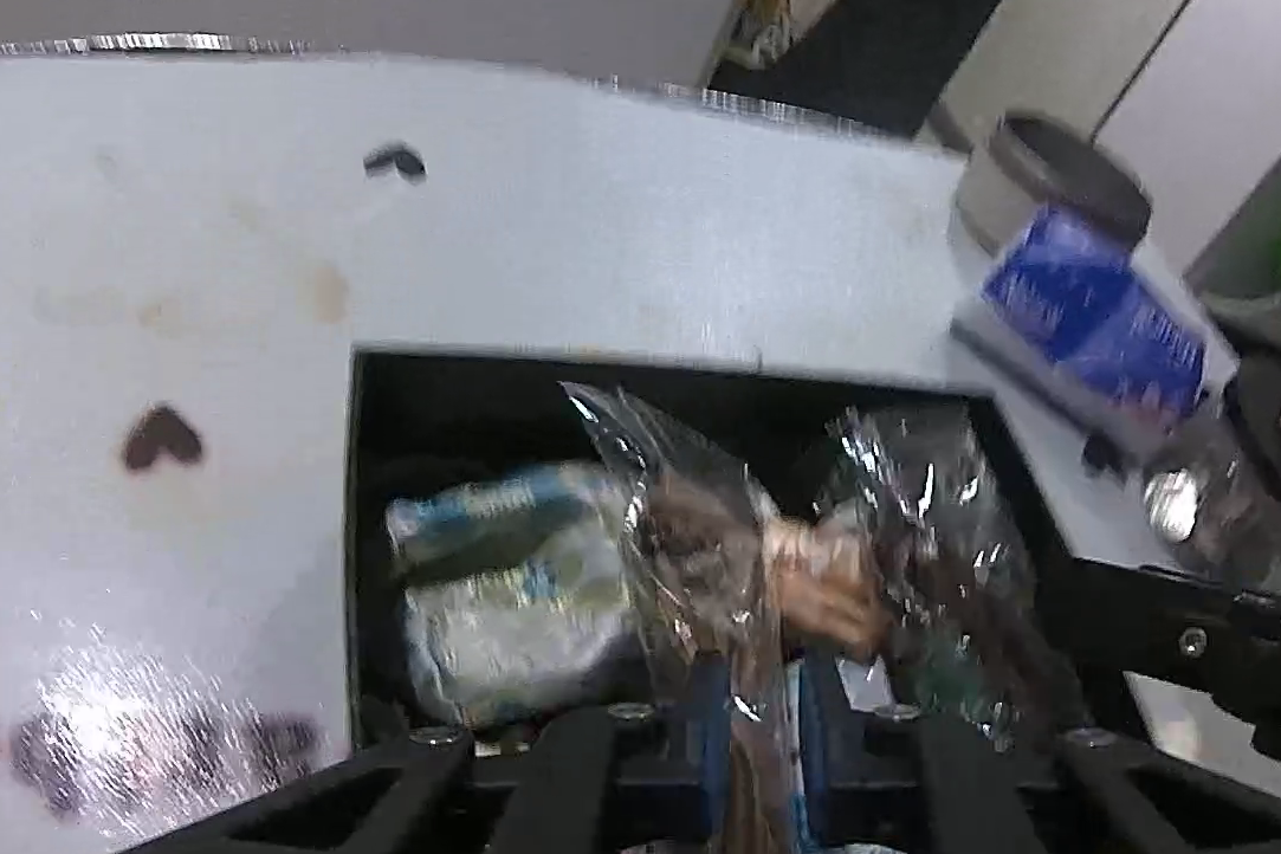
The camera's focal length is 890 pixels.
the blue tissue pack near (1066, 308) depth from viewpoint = 16 inches
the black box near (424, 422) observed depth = 9 inches
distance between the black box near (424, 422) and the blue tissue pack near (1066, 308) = 12 inches
